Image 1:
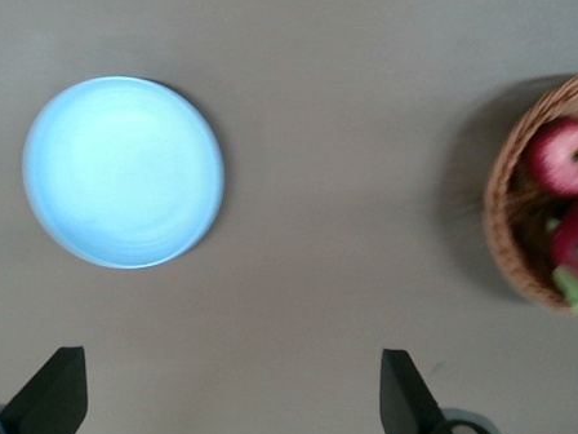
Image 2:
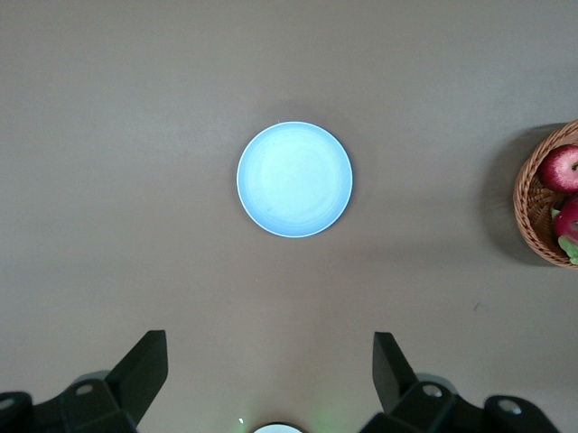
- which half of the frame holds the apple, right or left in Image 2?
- Right
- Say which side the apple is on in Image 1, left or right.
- Right
